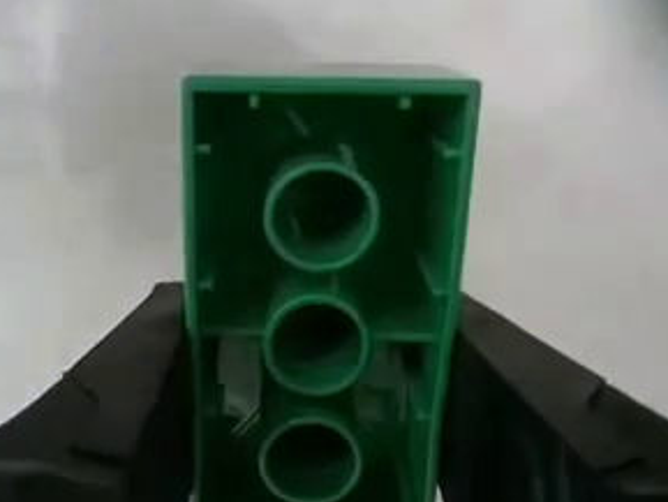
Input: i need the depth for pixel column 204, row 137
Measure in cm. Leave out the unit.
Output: 8.3
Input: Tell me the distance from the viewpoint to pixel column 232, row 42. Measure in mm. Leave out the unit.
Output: 159
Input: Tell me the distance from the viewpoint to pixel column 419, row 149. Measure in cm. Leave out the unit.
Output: 8.8
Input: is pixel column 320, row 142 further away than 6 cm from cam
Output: Yes.
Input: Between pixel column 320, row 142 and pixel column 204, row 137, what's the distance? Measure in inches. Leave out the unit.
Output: 0.5
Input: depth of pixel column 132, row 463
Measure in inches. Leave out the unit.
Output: 2.5
